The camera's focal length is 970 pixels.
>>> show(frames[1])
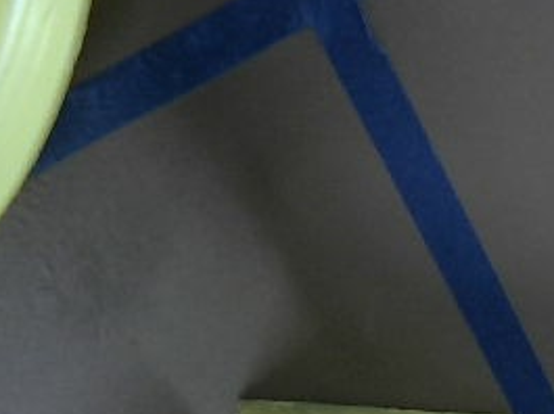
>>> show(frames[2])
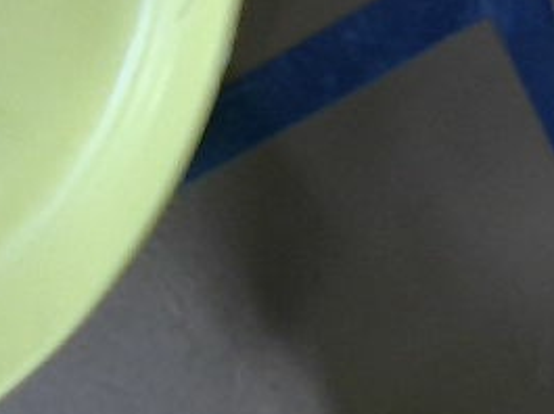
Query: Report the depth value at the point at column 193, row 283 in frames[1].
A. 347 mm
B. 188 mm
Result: B
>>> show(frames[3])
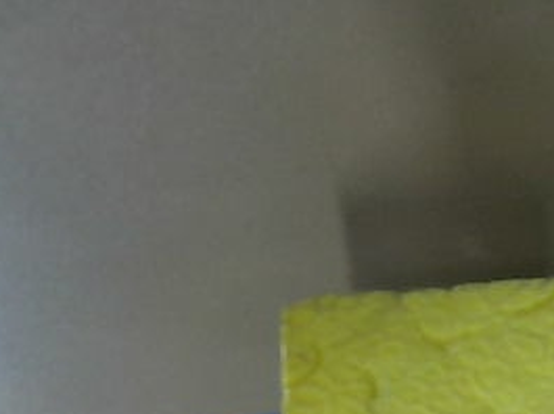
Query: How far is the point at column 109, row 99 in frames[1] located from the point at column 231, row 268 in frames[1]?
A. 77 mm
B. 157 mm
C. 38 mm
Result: C
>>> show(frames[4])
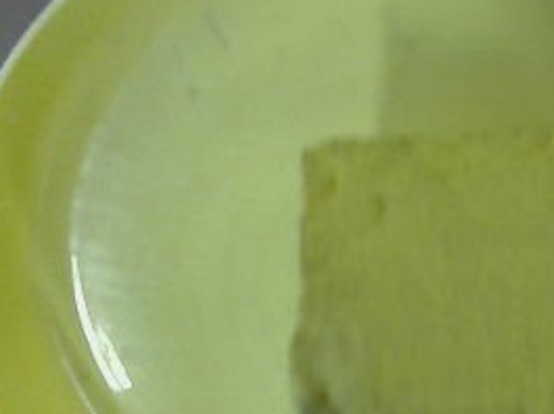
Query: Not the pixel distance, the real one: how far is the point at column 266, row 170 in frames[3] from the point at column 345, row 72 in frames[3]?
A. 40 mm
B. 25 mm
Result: B
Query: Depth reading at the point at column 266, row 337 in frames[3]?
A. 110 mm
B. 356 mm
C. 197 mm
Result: C
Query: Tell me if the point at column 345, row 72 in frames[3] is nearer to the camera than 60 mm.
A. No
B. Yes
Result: A
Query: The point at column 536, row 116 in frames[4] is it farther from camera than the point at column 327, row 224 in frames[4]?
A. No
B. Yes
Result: B
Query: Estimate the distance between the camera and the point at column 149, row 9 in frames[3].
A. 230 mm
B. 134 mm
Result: B
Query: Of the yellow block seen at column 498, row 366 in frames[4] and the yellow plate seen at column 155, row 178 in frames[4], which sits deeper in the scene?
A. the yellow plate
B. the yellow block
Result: A
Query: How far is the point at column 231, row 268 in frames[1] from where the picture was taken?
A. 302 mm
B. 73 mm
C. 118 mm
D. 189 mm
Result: D
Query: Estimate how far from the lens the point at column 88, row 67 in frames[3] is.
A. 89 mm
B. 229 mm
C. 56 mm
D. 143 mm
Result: D
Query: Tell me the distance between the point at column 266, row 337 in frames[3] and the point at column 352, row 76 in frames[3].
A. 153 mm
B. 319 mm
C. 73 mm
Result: C
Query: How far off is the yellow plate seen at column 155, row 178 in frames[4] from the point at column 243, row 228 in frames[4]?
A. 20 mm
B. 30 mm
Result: A
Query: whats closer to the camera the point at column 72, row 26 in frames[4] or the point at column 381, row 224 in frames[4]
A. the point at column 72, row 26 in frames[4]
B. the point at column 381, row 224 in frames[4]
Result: B
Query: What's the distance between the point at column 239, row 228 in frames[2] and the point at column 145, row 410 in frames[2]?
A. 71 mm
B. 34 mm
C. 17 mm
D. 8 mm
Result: B
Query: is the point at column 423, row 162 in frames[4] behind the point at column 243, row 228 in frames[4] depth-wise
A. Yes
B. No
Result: B
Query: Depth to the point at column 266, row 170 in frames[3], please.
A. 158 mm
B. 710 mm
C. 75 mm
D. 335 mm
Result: A
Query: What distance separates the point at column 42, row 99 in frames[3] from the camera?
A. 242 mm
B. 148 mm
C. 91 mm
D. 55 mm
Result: B
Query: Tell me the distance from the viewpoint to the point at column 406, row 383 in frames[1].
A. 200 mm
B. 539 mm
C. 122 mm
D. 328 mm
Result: A
